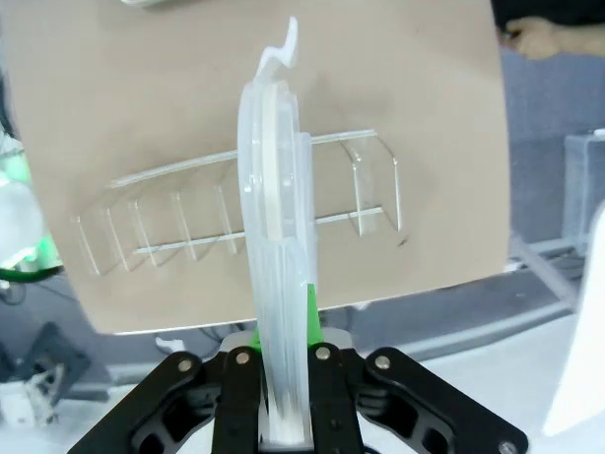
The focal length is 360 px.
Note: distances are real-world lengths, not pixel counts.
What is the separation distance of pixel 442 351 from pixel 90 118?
5.329 ft

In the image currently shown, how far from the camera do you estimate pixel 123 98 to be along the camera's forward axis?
348 mm

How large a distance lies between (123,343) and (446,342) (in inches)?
61.47

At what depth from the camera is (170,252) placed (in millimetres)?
417

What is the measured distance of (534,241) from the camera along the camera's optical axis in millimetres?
1401

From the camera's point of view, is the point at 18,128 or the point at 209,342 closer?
the point at 18,128

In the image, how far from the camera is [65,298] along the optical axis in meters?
1.483

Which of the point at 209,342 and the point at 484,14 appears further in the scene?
the point at 209,342

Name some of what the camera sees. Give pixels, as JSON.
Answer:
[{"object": "wire rack", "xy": [236, 212]}]

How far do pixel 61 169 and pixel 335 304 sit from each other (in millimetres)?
388

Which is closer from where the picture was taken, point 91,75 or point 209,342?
point 91,75

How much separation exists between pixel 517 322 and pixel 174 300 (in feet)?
5.452

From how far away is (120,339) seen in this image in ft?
5.112

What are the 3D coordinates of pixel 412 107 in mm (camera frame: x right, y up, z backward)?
(116, 126, -355)

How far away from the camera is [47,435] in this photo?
4.561 ft

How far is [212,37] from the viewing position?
326 millimetres

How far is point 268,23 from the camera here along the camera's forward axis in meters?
0.322

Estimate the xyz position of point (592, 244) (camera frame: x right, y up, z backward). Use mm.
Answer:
(445, -25, -423)
